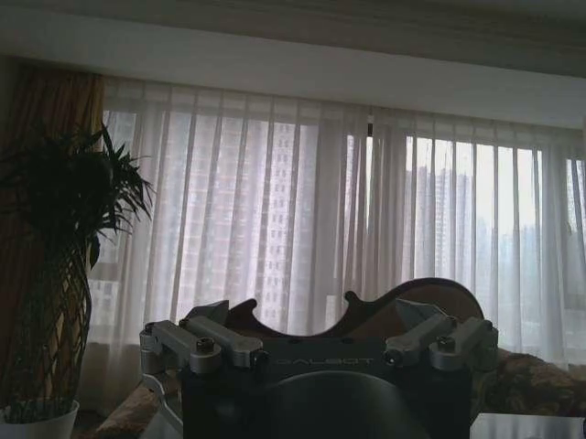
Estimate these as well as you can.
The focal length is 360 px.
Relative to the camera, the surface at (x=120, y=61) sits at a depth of 2.21 m.
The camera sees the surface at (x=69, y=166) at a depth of 1.59 m.
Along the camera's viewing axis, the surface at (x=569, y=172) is 2.95 m out.
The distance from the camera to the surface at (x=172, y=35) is 1.86 m.
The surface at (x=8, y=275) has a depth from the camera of 2.24 m.
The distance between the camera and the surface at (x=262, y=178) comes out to 2.65 m.
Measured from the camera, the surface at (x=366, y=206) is 2.73 m away.
